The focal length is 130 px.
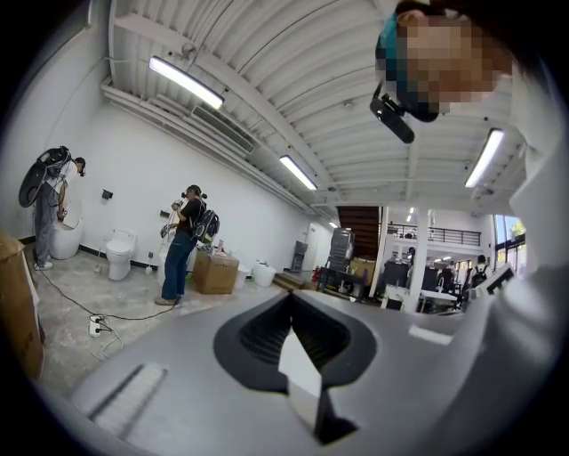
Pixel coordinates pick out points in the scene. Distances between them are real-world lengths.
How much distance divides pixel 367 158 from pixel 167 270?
334.4 cm

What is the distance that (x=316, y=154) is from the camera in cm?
229.8

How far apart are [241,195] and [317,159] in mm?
1862

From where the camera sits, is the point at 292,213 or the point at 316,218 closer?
the point at 292,213

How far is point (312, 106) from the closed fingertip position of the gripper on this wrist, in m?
2.043

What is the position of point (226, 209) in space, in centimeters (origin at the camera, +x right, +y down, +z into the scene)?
(-134.8, -35.4, 274.9)

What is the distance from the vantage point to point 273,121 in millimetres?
1540

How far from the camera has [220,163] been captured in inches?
99.16

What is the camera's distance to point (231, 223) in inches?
113.17

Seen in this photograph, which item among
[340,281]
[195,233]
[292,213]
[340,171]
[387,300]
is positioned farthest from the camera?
[292,213]

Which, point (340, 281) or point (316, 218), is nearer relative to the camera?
point (340, 281)

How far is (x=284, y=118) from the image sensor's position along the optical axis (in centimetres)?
163.2

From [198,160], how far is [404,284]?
16.534 feet

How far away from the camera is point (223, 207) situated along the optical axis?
2704 mm

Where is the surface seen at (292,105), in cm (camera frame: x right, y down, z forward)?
(5.3, -159.6, 141.2)

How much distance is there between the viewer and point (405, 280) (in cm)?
226.9

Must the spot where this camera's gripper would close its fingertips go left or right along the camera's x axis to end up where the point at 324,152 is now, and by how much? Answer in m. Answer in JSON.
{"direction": "right", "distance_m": 0.658}

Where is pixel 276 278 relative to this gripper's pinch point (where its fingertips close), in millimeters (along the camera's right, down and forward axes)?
(-356, 1473, 3616)

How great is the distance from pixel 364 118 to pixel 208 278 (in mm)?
3172

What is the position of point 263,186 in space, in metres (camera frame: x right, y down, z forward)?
(-0.633, -1.024, 3.357)

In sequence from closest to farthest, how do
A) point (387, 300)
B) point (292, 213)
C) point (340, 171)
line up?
point (387, 300), point (340, 171), point (292, 213)

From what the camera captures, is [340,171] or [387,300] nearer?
[387,300]

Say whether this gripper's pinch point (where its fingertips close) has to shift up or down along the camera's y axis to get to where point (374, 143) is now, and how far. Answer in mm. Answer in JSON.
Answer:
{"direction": "up", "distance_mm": 1296}

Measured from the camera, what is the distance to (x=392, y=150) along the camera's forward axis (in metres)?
1.598

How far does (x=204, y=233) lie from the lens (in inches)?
56.81

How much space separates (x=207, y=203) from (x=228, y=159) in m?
1.042

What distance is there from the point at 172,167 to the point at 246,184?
1.628 meters
